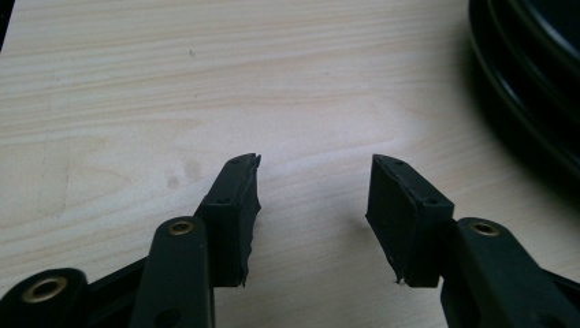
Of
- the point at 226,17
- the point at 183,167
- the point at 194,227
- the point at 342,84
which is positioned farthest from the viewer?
the point at 226,17

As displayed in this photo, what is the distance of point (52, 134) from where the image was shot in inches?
5.02

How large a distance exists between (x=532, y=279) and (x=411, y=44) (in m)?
0.148

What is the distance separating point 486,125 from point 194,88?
0.467 feet

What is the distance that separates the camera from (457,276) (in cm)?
6.6

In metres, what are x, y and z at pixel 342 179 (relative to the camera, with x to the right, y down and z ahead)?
(0.022, 0.006, 0.124)

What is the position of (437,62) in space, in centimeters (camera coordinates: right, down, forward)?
(8.1, -5.6, 16.2)

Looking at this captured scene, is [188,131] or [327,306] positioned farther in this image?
[188,131]

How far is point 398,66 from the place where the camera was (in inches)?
6.26

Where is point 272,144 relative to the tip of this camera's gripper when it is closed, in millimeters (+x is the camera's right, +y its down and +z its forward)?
(-17, -16, 18)

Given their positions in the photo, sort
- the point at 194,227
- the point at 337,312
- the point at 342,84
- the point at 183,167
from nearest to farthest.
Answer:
1. the point at 194,227
2. the point at 337,312
3. the point at 183,167
4. the point at 342,84

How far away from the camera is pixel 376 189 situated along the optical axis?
0.091 metres

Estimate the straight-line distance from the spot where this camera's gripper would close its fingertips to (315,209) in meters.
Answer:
0.011

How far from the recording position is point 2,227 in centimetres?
10.8

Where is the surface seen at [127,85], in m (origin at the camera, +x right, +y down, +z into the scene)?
(-0.078, -0.038, 0.143)

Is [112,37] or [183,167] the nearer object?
[183,167]

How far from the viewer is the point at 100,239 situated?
10.8 cm

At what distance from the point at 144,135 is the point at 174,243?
3.30 inches

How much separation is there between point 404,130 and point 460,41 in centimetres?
8.0

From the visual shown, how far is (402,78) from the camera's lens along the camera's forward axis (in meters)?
0.155

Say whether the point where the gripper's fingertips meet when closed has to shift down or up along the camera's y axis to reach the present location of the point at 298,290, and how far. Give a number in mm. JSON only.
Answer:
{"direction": "down", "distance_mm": 36}

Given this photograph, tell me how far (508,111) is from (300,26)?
118mm

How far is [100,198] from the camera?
0.115m

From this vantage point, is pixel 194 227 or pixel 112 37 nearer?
pixel 194 227

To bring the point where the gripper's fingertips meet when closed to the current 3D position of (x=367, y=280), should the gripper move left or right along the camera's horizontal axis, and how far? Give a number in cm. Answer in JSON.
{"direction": "right", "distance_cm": 1.8}

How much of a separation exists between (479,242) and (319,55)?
0.126 metres

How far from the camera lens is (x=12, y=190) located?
0.115 metres
